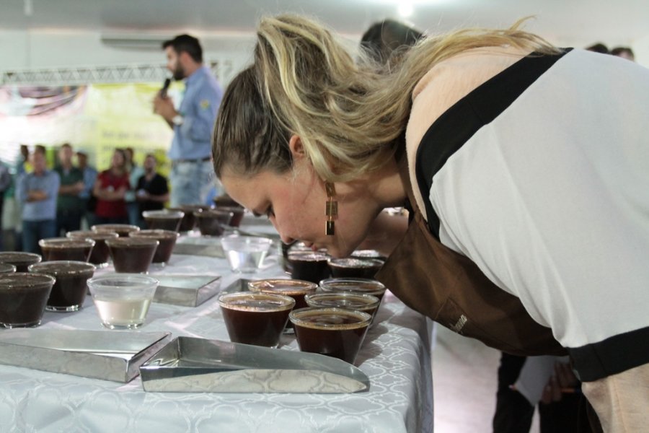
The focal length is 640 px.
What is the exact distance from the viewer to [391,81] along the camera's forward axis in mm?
1061

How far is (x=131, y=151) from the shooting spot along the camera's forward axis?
27.0ft

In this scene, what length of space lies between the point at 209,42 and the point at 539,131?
28.2 feet

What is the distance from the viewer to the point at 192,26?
331 inches

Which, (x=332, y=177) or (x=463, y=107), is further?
(x=332, y=177)

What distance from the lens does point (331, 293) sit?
45.2 inches

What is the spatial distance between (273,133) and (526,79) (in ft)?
1.54

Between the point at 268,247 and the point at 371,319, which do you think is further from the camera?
the point at 268,247

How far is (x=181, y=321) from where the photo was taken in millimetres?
1207

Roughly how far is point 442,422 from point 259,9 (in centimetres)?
207

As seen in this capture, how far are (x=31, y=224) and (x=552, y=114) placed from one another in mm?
6274

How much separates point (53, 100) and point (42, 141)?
604mm

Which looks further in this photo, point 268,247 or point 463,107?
point 268,247

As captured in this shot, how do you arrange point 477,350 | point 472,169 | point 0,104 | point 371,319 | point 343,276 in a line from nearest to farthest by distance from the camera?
point 472,169, point 371,319, point 343,276, point 477,350, point 0,104

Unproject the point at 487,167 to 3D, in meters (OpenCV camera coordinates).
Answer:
(0.20, -0.06, 0.78)

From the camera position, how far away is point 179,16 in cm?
787

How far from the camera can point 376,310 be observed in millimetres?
1181

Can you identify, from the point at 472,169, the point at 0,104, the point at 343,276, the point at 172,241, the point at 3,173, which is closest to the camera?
the point at 472,169

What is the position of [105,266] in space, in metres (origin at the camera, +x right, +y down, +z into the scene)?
(-0.57, 0.13, 1.65)

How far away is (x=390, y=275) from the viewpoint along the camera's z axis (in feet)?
3.94

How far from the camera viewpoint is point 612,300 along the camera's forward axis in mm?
727

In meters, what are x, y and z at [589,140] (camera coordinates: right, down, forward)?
(0.32, -0.09, 0.77)

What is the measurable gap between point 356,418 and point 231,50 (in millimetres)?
8386
